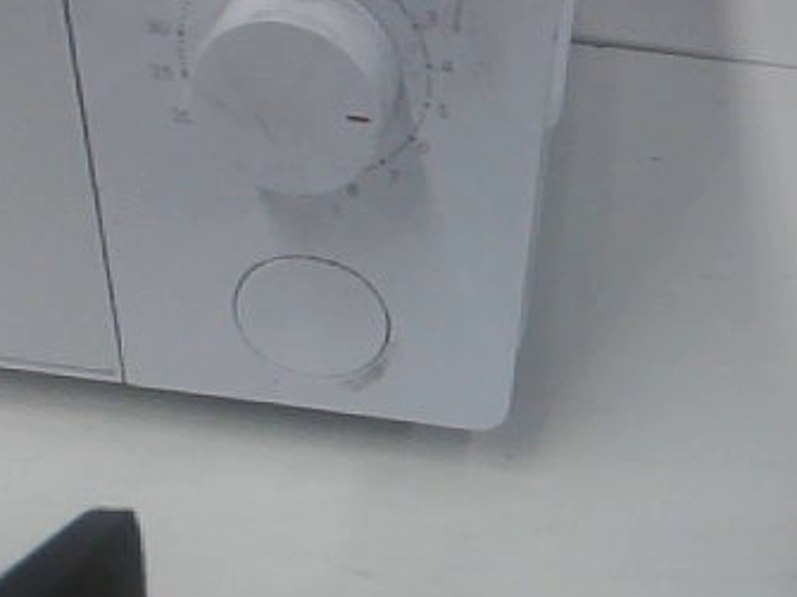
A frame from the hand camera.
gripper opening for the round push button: 4 cm
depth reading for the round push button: 27 cm
